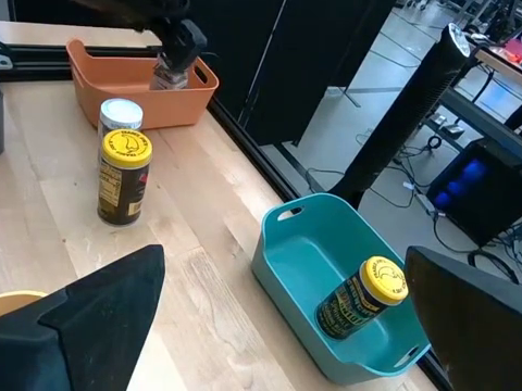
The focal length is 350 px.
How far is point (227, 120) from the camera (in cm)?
61.0
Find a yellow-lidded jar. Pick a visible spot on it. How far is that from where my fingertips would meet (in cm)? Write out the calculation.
Where the fingertips would meet: at (285, 257), depth ≈ 10.9 cm
Yellow-lidded jar: at (363, 293), depth ≈ 34.6 cm
Forward = object depth - fingertip depth = 34.6 - 10.9 = 23.7 cm
Right of the fingertips ≈ 10.0 cm
Down from the fingertips ≈ 7.7 cm
Distance = sqrt(forward^2 + right^2 + down^2) = sqrt(23.7^2 + 10.0^2 + 7.7^2) = 26.9 cm
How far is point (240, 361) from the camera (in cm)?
35.3
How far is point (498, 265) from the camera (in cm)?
206.3
